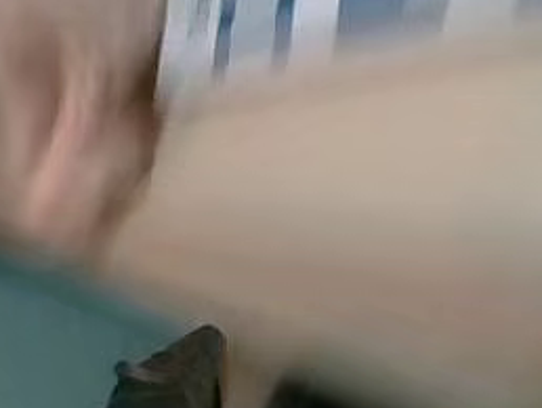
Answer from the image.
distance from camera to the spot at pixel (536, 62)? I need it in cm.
Somewhere near 15.5 cm.
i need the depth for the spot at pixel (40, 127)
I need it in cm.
It's about 29.3 cm away.
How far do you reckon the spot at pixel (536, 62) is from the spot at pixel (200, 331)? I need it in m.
0.086 m or so.
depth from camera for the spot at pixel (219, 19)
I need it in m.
Roughly 0.246 m from the viewpoint.
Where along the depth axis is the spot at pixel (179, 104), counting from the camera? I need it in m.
About 0.264 m.
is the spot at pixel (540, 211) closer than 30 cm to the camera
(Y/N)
Y
